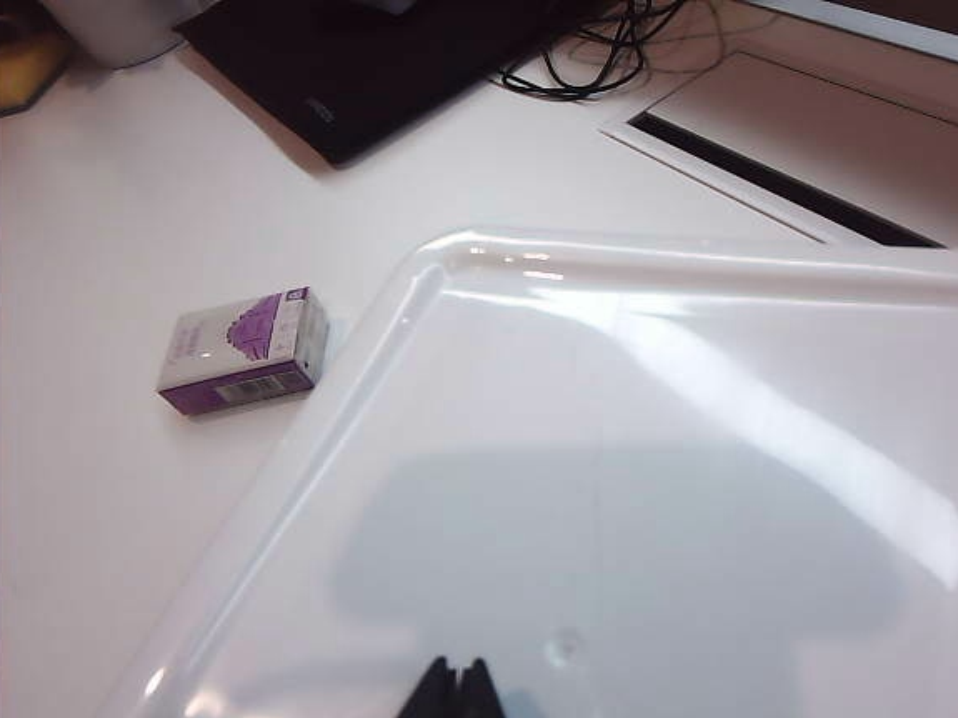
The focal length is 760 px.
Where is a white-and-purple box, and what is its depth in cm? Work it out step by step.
Location: (235, 354)
Opposite edges: (231, 305), (253, 401)
Size in the image = sqrt((253 - 231)^2 + (401 - 305)^2) = 98 px
Real size ≈ 5.4 cm
Distance = focal length * real size / size in the image = 760 * 5.4 / 98 = 41.9 cm
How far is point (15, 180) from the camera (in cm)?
64.5
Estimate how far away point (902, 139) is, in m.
0.397
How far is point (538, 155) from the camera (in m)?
0.472
